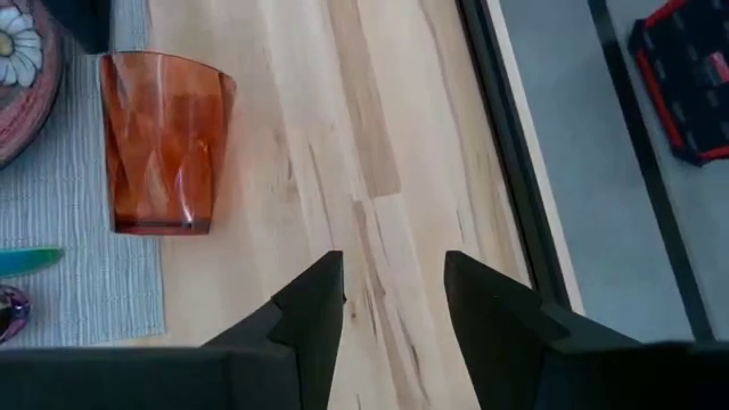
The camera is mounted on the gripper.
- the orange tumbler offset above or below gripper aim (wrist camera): up: 0.01 metres
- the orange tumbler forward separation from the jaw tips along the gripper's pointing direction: 0.14 metres
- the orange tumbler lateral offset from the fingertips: left: 0.14 metres
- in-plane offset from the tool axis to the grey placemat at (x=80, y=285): left: 0.23 metres, down: 0.10 metres
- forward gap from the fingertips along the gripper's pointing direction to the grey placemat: 0.15 metres
